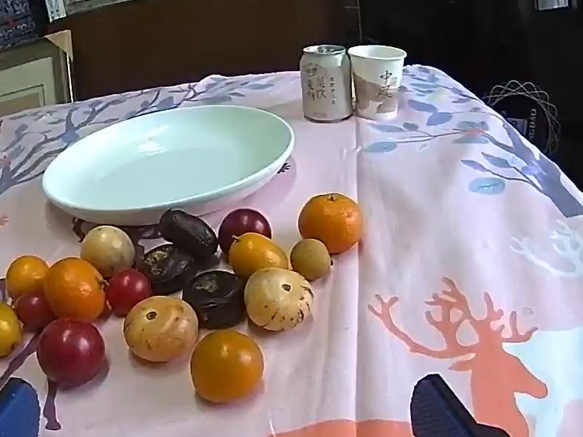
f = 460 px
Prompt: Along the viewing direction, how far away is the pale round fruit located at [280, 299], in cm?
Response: Estimated at 26.2 centimetres.

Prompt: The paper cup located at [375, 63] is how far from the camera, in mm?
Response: The camera is 493 millimetres from the paper cup located at [375, 63].

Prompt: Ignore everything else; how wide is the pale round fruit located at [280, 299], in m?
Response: Around 0.040 metres, I'd say.

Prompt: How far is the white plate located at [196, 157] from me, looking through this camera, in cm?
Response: Looks like 49.7 centimetres.

